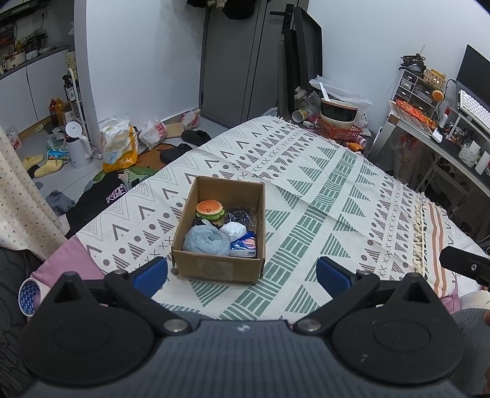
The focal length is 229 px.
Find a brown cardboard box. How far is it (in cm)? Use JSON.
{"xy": [214, 268], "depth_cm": 37.5}
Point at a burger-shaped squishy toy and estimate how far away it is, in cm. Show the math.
Pixel: (210, 209)
Opposite edges: (209, 220), (210, 199)
Size in the image = √((210 − 209)² + (220 − 199)²) = 21 px
Actual size ≈ 4.9 cm
Distance from the camera = focal length × actual size / size in the image = 229 × 4.9 / 21 = 53.4 cm
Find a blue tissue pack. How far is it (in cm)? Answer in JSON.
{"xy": [244, 247], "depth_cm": 43.3}
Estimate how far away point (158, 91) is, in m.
1.385
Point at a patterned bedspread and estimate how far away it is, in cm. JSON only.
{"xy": [321, 214], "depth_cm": 55.4}
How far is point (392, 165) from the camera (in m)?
1.037
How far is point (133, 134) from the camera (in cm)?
121.7
